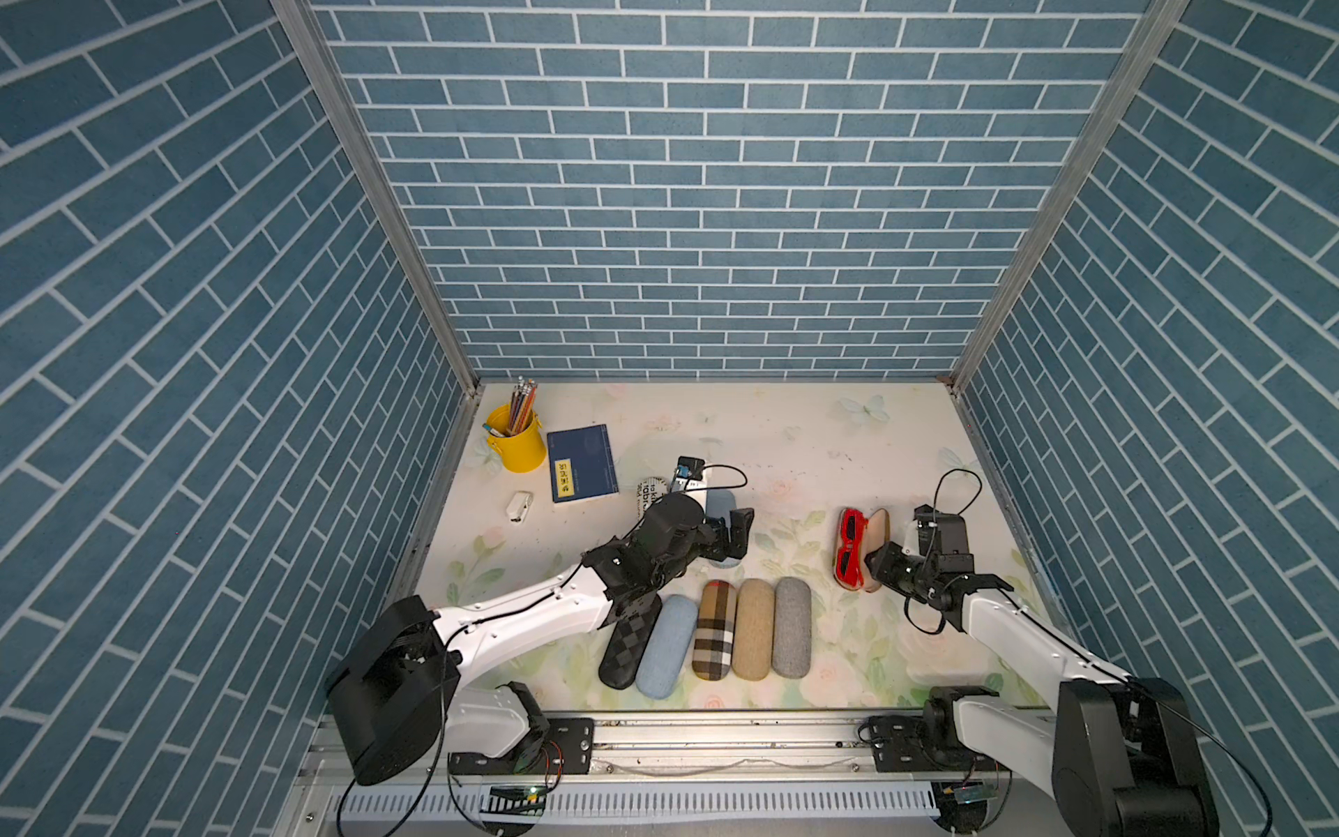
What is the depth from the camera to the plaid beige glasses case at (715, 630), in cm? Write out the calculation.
Opposite edges: (713, 680), (717, 580)
True span ~ 15.4 cm
Span in the image = sqrt((717 - 713)**2 + (680 - 580)**2) = 100 px
Focal length ~ 510 px
Depth = focal length * true span / span in the image = 510 * 15.4 / 100 = 78.5 cm
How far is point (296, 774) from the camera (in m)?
0.73
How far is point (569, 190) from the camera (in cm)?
91.4
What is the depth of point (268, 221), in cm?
67.7
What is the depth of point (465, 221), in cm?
95.7
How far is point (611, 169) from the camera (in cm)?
88.3
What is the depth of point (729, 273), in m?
1.04
